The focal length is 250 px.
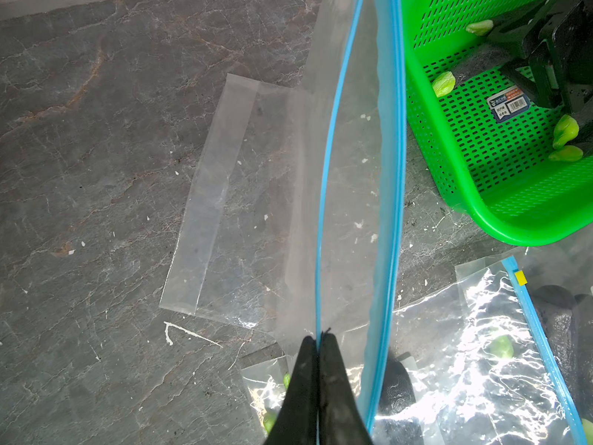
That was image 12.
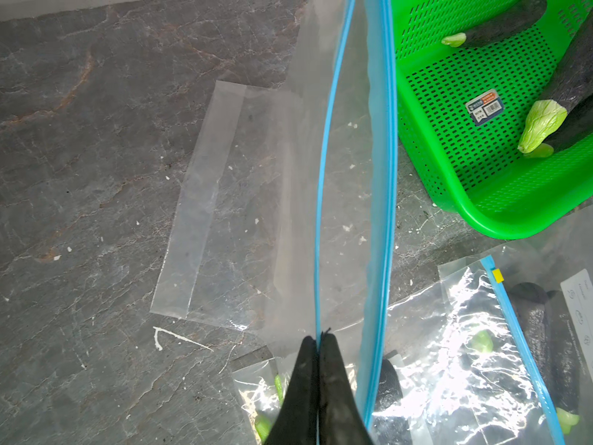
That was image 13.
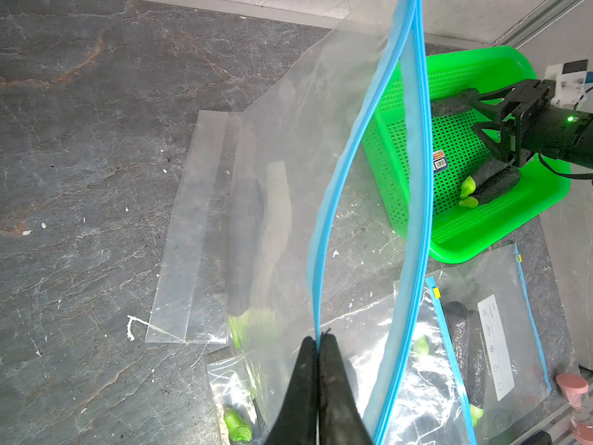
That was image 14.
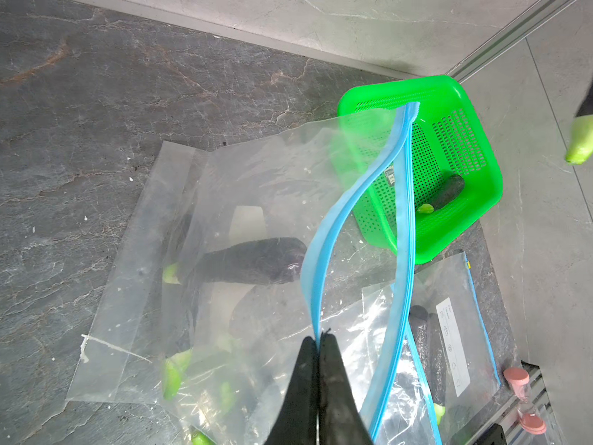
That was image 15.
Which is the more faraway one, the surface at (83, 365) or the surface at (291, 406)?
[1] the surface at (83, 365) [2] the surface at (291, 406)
[1]
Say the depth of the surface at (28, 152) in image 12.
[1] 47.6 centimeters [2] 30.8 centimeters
[2]
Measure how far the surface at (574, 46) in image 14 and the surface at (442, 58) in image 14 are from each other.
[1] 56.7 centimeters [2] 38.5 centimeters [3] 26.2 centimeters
[2]
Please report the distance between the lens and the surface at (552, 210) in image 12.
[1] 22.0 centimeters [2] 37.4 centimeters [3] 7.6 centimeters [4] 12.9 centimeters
[1]
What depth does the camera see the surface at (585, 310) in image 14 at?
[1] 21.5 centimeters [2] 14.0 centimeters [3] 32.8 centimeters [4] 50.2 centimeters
[4]
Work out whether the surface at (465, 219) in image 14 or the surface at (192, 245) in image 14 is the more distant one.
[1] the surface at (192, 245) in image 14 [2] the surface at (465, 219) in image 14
[2]
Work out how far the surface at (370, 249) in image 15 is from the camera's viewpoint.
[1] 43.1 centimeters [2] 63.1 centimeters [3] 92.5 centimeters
[1]
